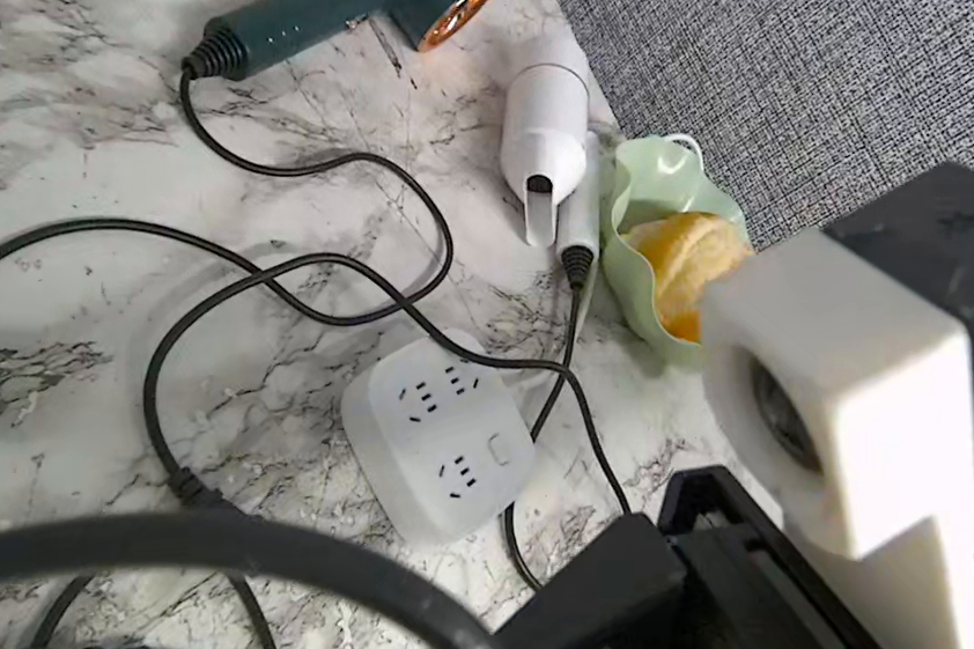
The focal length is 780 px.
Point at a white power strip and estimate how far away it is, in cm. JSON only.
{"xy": [428, 411], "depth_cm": 40.2}
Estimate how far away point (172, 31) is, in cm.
42.2
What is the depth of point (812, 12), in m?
0.718
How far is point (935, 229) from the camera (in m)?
0.096
